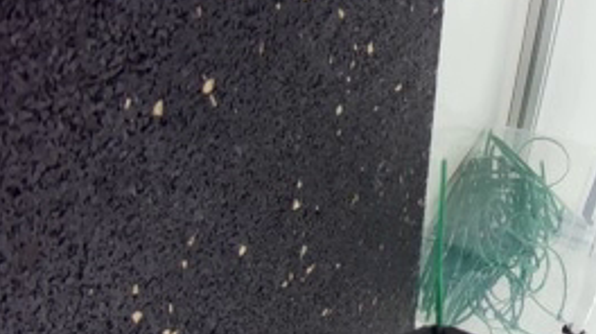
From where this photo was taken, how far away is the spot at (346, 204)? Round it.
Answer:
29 cm
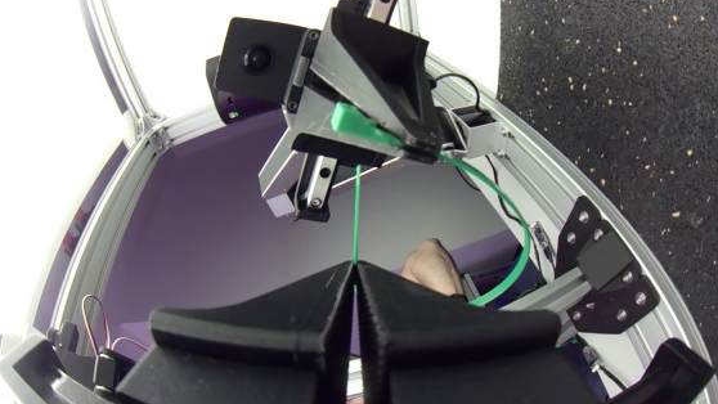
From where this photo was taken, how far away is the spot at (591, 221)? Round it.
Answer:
25 cm
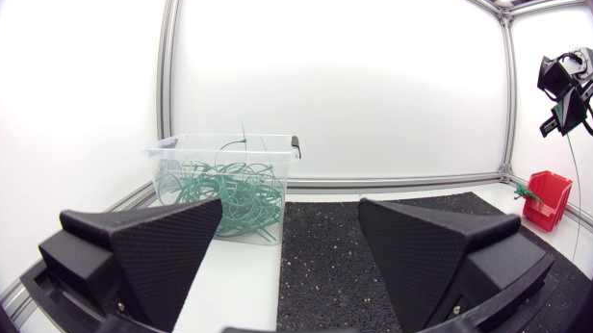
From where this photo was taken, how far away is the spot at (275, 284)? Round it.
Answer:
28 cm
